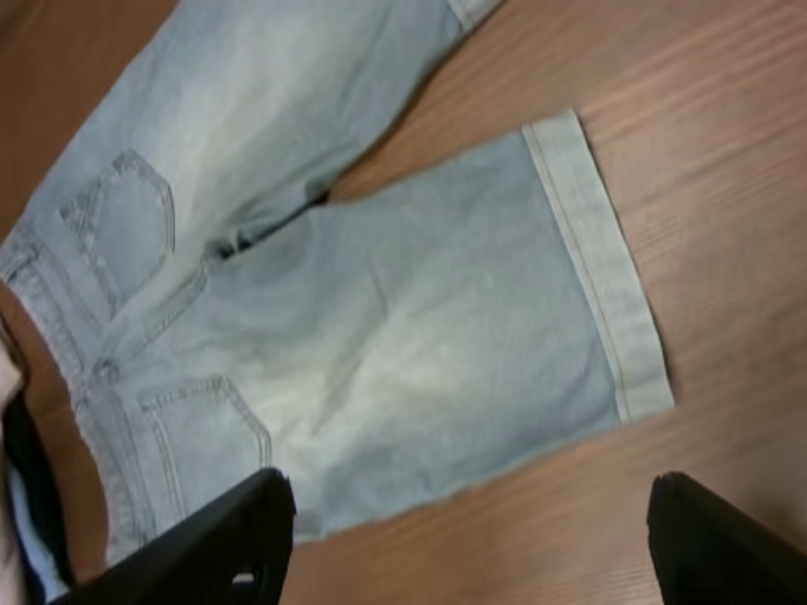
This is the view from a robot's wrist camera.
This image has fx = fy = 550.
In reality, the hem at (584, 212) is 3.3 cm wide.
